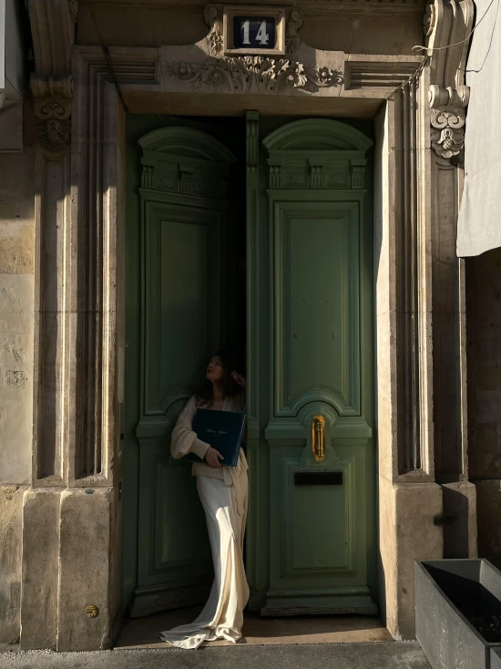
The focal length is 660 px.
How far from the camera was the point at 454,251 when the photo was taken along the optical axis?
4941 millimetres

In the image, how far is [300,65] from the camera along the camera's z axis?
15.9ft

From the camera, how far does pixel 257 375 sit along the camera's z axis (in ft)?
17.2

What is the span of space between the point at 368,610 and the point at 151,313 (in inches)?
115

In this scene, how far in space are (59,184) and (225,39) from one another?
1.60 metres

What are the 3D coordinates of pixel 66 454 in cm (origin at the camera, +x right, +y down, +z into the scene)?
(-131, 85, 468)

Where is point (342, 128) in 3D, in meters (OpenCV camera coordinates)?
(0.74, -1.67, 5.30)

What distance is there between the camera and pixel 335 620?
16.8ft

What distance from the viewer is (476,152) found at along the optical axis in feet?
15.3

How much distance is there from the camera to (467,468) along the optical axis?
4.91 m

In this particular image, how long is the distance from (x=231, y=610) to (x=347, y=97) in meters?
3.90

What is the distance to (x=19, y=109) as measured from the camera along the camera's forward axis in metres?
4.76

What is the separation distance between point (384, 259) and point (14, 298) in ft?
9.10

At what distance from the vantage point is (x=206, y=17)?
480 centimetres

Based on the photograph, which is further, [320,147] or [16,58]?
[320,147]

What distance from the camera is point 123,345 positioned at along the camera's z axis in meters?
5.10

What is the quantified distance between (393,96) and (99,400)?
315cm

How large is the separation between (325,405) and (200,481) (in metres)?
1.16

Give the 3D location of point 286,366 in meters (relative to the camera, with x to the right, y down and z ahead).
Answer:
(0.29, 0.26, 5.30)
